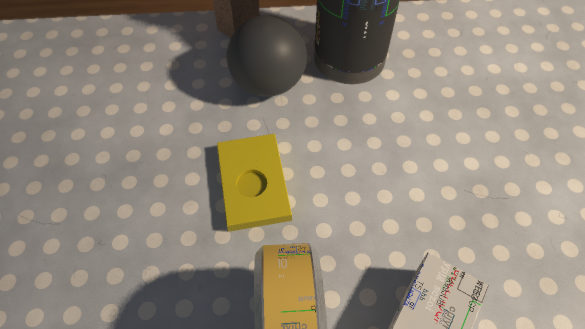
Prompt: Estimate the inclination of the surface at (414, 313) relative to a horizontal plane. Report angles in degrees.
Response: 0

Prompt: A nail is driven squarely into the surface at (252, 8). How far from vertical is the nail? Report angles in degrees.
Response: 90

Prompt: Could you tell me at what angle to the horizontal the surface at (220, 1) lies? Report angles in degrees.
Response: 90

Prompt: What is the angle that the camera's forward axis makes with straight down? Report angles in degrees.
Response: 31

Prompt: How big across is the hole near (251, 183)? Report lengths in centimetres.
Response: 2.3

